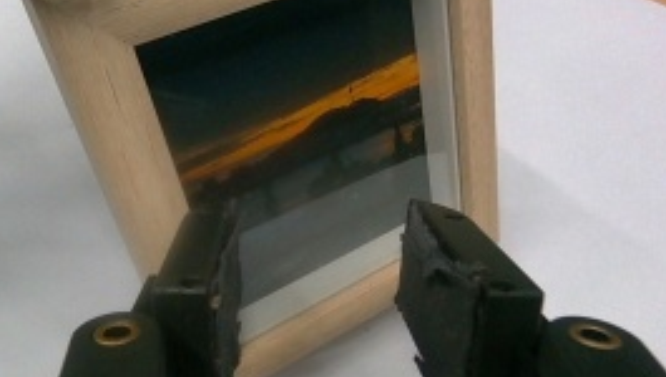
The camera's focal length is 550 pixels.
Less than 10 inches between the lens and the surface at (207, 51)?
Answer:
Yes.
Less than 5 inches between the lens and the surface at (317, 350)?
Answer:
No.
Less than 5 inches between the lens and the surface at (481, 217)?
Answer:
No.
Less than 2 inches between the lens and the surface at (157, 320)?
Answer:
No.
Less than 20 inches between the lens and the surface at (654, 59)?
Answer:
Yes.
Less than 4.4 inches between the lens and the surface at (539, 129)?
Answer:
No.
How far from the camera would you say the surface at (222, 142) is?
Answer:
About 5 inches.
Report the point-to-point distance between the surface at (317, 350) and the surface at (157, 320).
Answer:
About 5 inches.
